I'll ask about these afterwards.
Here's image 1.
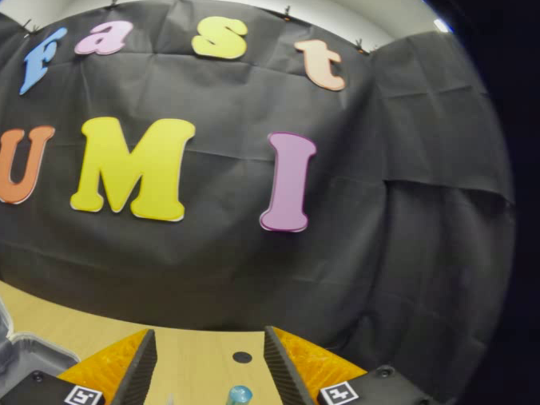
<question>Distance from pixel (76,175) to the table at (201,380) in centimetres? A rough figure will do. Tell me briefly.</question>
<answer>Looks like 77 centimeters.</answer>
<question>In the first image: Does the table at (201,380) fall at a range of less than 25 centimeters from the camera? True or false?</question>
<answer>false</answer>
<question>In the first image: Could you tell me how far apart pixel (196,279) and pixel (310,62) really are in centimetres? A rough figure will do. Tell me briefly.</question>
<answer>Straight line: 102 centimeters.</answer>
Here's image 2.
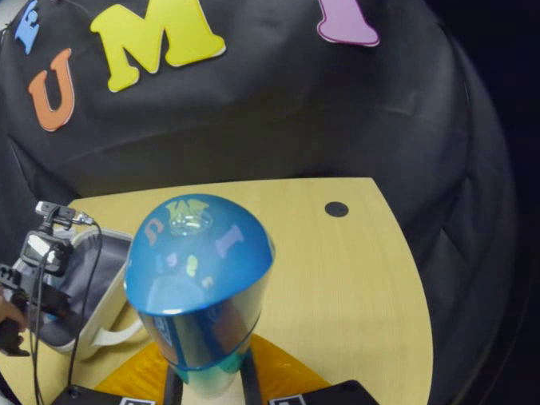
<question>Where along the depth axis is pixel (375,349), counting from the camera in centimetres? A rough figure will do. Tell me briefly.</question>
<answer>30 centimeters, roughly.</answer>
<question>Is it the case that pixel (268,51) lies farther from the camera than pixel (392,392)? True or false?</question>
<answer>true</answer>
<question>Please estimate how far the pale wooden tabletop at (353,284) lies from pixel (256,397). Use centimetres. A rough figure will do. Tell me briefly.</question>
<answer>Roughly 37 centimeters.</answer>
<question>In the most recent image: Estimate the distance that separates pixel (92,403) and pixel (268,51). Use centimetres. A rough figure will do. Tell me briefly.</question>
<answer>Close to 68 centimeters.</answer>
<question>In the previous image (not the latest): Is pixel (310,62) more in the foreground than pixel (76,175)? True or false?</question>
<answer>false</answer>
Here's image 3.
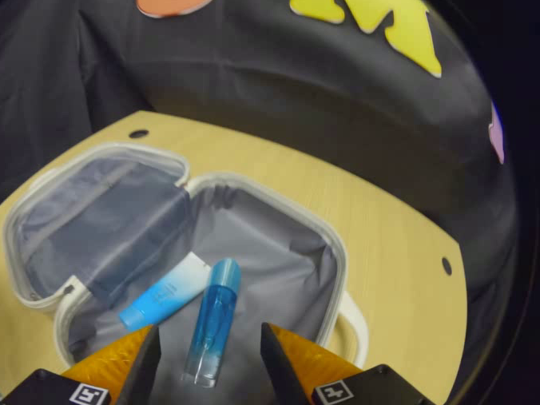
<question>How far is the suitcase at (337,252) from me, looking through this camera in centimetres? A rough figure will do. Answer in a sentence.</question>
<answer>It's roughly 25 centimeters from the lens.</answer>
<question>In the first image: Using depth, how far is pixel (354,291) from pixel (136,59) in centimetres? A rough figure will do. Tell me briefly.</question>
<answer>Around 129 centimeters.</answer>
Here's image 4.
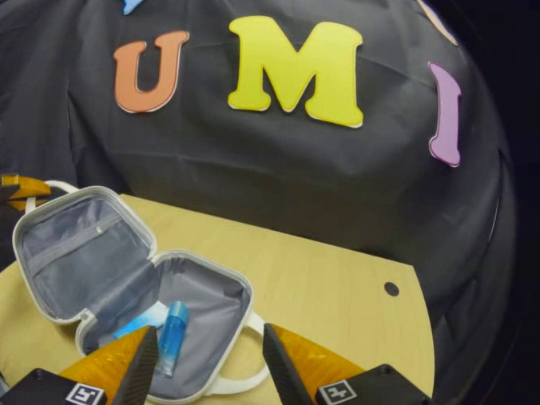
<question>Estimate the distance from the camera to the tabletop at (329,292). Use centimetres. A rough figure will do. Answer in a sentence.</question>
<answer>That's 53 centimeters.</answer>
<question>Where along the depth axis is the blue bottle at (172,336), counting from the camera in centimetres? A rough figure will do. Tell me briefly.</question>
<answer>Looks like 29 centimeters.</answer>
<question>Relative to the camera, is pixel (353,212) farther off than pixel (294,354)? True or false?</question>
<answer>true</answer>
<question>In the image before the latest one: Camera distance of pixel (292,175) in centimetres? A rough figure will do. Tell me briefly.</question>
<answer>Somewhere near 49 centimeters.</answer>
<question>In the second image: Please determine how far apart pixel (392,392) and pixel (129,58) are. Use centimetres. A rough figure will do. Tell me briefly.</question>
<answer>Around 96 centimeters, point to point.</answer>
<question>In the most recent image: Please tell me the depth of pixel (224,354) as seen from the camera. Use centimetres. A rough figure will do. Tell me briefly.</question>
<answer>About 27 centimeters.</answer>
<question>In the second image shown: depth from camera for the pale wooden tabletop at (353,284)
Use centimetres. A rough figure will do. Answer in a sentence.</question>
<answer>That's 41 centimeters.</answer>
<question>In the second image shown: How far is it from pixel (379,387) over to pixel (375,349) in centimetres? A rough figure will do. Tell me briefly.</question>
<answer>Just about 7 centimeters.</answer>
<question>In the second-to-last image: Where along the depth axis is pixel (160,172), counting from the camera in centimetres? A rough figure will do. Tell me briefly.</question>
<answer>About 37 centimeters.</answer>
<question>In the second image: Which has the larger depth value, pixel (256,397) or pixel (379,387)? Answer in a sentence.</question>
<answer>Pixel (379,387) is farther.</answer>
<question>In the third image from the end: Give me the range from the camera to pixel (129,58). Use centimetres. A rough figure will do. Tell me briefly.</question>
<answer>55 centimeters from the camera.</answer>
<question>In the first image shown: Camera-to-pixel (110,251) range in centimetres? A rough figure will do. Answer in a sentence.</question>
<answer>It's 66 centimeters away.</answer>
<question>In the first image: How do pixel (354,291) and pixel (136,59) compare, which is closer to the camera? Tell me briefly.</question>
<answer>Closer: pixel (136,59)</answer>
